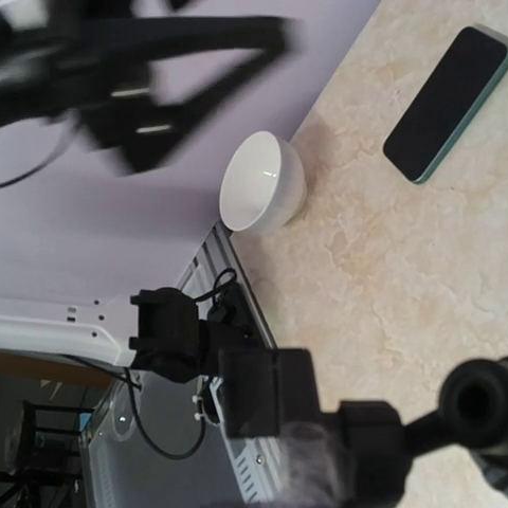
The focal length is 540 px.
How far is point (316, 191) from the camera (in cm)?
60.2
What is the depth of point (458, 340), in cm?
40.4
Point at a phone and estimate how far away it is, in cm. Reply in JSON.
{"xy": [477, 58], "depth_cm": 44.0}
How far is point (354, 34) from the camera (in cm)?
65.7
